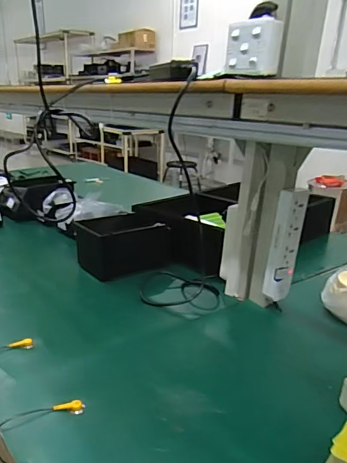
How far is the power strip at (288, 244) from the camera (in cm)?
82.9
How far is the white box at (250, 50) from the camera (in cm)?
72.6
